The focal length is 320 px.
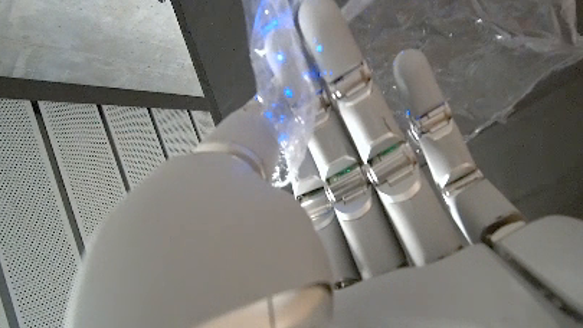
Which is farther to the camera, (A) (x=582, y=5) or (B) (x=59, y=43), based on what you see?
(B) (x=59, y=43)

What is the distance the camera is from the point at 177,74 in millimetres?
1588

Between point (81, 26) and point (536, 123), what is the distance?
132.1 centimetres

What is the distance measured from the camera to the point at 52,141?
125.8 cm

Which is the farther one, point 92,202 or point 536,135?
point 92,202

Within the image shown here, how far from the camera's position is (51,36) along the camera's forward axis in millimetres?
1183

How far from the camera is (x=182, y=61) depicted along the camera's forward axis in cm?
153.3

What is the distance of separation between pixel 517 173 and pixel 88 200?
4.313 ft

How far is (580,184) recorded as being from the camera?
37.2 centimetres

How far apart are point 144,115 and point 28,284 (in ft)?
2.47

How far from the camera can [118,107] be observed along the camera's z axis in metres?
1.50

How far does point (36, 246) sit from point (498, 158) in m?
1.27

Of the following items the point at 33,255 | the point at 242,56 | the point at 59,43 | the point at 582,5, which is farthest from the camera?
the point at 59,43

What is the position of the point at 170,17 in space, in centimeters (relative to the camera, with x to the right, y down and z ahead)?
(-42.7, -48.5, 130.3)

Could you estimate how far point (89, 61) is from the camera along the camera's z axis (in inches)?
52.36

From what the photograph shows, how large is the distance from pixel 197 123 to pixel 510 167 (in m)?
1.57

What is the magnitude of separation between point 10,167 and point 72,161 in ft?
0.53

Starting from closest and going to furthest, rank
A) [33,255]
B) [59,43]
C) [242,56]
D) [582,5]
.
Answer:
[582,5]
[242,56]
[33,255]
[59,43]

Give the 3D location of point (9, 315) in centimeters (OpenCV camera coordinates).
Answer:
(-75.2, 38.4, 96.9)

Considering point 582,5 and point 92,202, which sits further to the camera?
point 92,202

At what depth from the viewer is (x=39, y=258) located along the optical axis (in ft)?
3.51

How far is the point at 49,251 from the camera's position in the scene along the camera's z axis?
1.10 metres

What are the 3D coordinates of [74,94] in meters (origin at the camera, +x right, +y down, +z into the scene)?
(-0.801, -0.233, 1.377)
